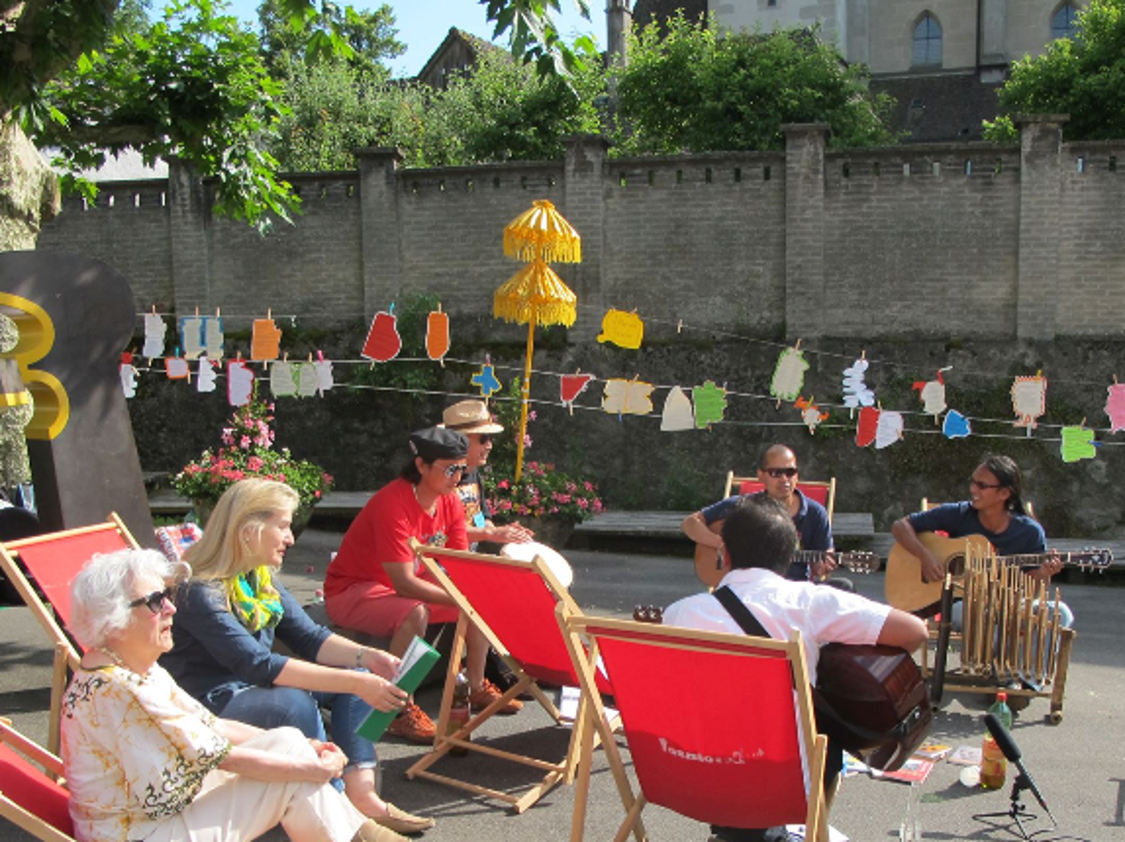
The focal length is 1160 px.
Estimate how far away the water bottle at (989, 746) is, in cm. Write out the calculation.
Edges: (1001, 691), (991, 789)
Real size ~ 39.1 cm
Size in the image = sqrt((1001 - 991)**2 + (789 - 691)**2) = 99 px
Depth = focal length * real size / size in the image = 1160 * 39.1 / 99 = 458.1 cm
